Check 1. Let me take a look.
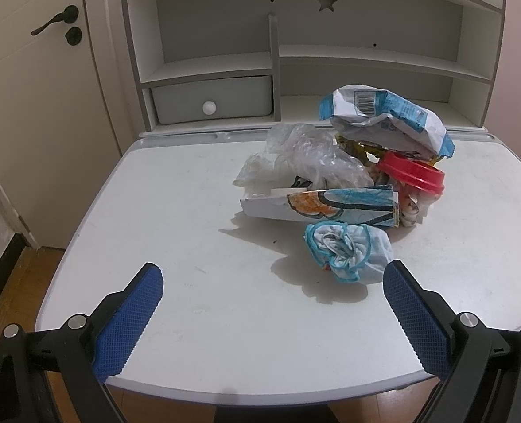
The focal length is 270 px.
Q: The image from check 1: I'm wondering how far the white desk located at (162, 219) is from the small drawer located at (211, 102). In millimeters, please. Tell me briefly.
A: 263 mm or so.
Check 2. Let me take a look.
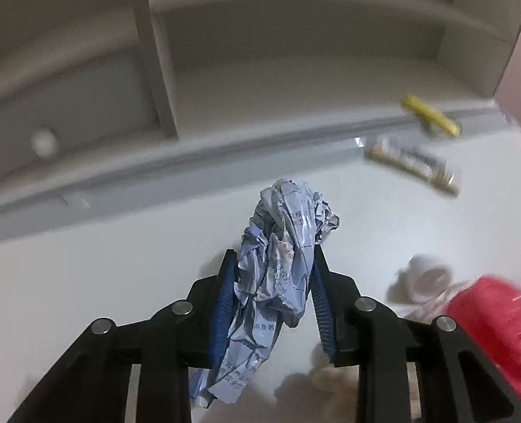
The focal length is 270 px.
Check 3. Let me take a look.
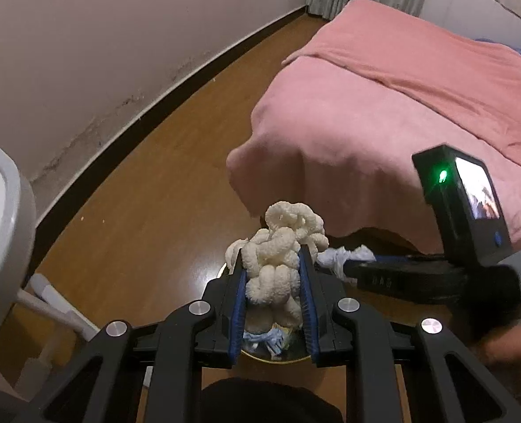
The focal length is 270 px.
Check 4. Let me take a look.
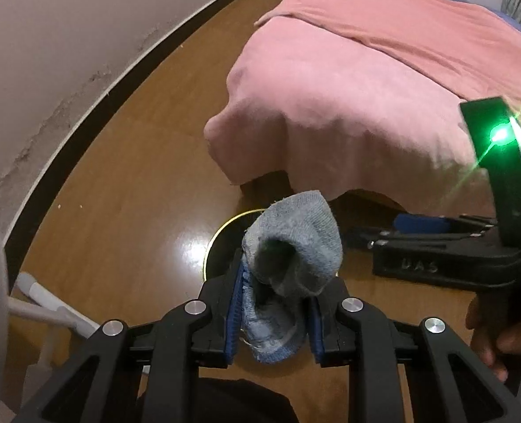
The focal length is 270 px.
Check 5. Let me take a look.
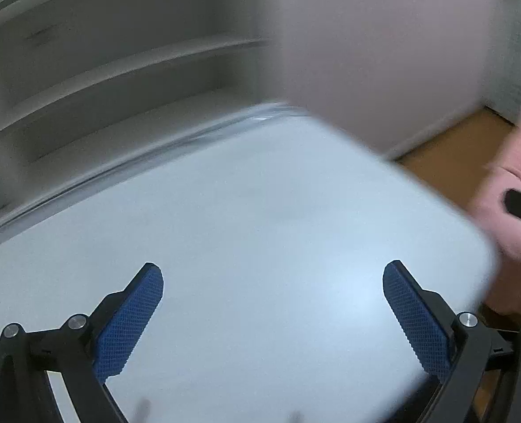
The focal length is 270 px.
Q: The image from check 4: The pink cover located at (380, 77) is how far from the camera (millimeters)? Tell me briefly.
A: Roughly 503 mm from the viewpoint.
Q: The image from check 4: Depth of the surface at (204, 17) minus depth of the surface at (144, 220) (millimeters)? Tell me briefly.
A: Looks like 503 mm.
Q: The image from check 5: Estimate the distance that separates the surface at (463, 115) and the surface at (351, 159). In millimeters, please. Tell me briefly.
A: Around 2097 mm.
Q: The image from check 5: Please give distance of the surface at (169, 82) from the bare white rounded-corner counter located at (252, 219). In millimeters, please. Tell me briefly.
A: Roughly 378 mm.
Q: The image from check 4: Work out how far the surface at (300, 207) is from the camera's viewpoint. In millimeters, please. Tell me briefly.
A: 86 mm.
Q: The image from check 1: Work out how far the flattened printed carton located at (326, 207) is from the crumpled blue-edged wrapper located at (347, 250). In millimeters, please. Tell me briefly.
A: Just about 46 mm.
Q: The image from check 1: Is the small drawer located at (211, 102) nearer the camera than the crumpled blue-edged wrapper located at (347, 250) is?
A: no
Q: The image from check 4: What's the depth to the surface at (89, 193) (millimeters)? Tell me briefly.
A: Roughly 744 mm.
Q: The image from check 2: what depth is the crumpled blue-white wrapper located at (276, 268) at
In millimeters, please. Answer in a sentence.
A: I'd estimate 100 mm.
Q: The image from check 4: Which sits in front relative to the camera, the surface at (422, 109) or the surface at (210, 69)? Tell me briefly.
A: Should be the surface at (422, 109).
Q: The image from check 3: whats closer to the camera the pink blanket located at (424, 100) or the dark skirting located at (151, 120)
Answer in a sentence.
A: The pink blanket is nearer.
